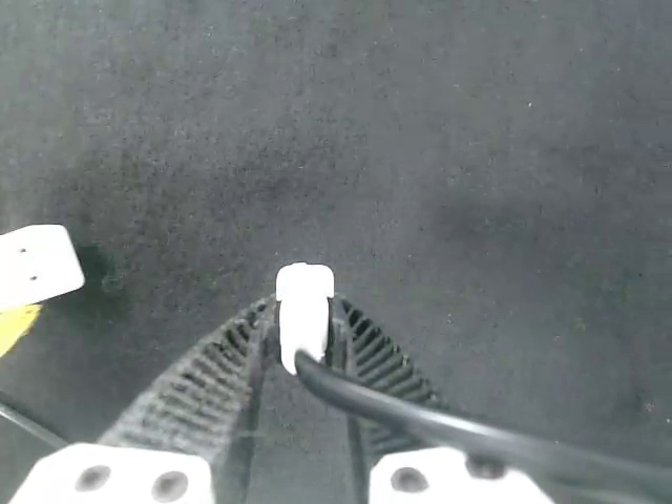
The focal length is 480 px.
What's the distance from my viewpoint to point 387,377 in cm? A rough figure will do. Digits only.
10
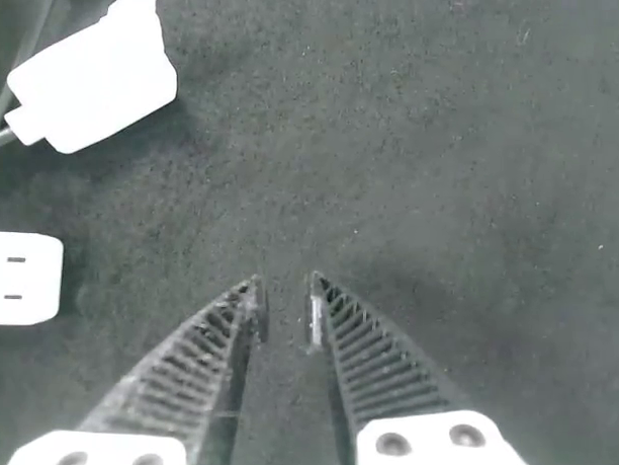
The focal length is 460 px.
What's the distance from my viewpoint to point 484,24 in cm? A rough figure will do. Digits only.
20
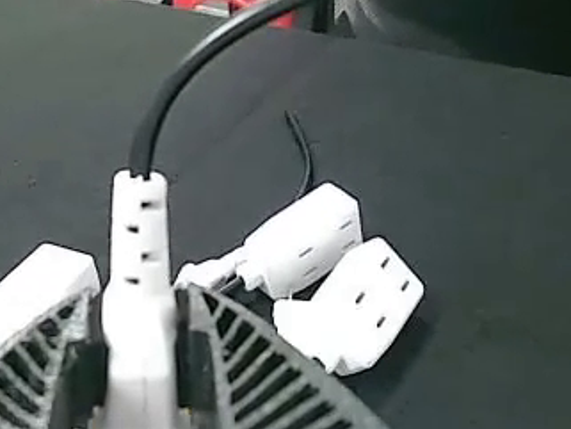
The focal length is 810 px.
What's the distance from my viewpoint to point 278,221 in cm? A rough figure will do. Digits only.
34
